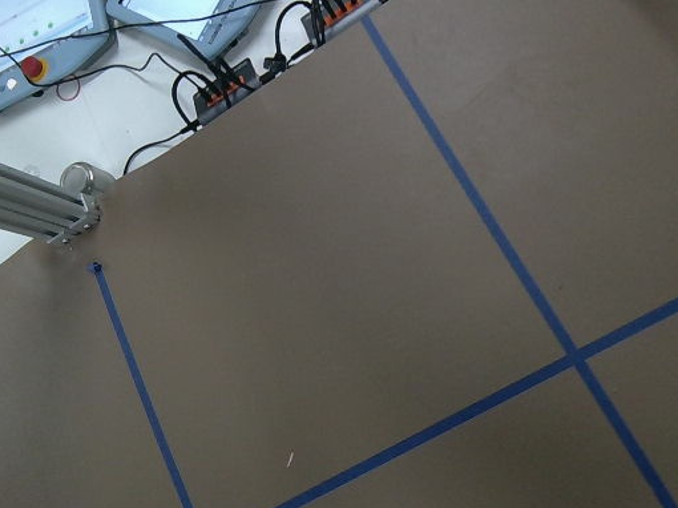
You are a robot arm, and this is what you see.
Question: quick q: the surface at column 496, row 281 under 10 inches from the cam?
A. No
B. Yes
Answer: A.

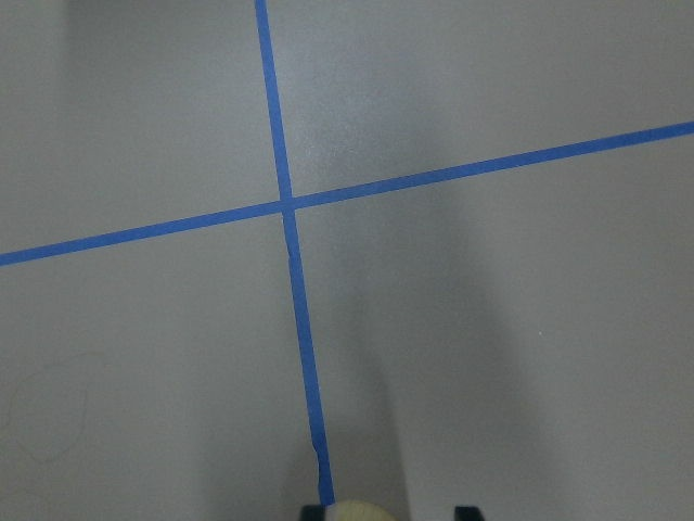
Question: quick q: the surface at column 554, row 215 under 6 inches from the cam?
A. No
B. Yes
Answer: A.

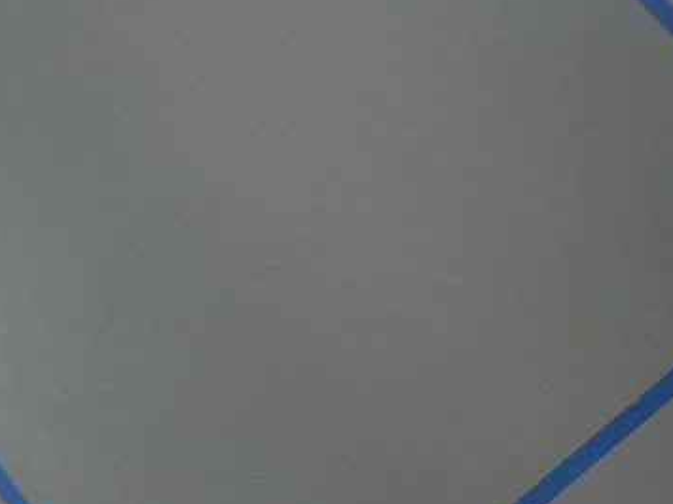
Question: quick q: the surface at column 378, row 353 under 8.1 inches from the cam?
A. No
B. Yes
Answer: A.

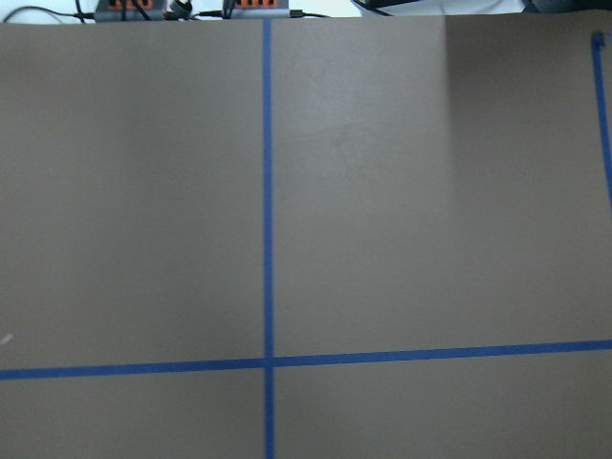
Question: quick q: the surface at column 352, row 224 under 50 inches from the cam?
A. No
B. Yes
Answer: B.

